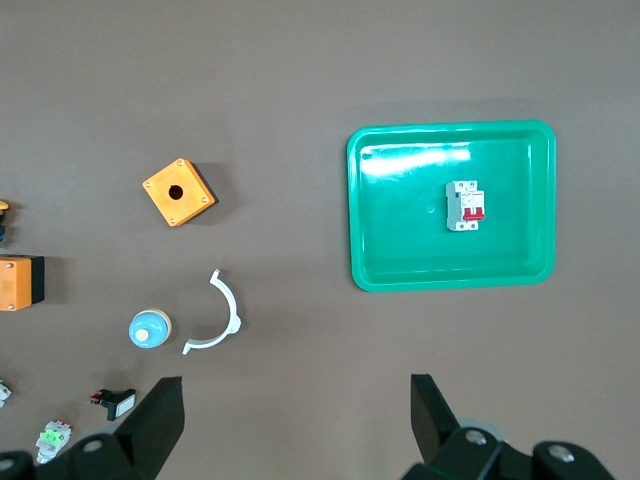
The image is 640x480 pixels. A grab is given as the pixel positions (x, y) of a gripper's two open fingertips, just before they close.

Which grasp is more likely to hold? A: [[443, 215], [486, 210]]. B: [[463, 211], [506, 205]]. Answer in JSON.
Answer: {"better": "A", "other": "finger_hits_object"}

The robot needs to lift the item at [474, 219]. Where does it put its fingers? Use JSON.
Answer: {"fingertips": [[442, 205], [489, 205]]}

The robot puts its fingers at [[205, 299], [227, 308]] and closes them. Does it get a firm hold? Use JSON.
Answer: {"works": false, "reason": "misses"}

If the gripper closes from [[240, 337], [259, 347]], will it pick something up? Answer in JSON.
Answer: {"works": false, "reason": "misses"}

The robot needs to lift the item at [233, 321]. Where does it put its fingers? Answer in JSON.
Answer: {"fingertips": [[224, 319], [245, 327]]}

